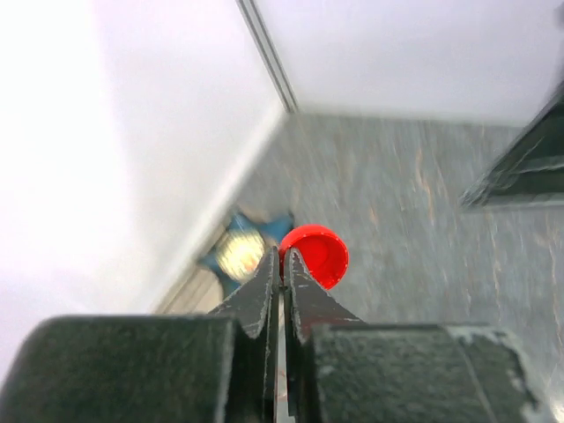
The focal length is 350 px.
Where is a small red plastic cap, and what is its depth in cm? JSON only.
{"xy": [323, 250], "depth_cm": 15.3}
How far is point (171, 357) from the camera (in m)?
0.032
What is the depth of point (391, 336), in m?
0.033
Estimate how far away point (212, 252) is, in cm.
68.4
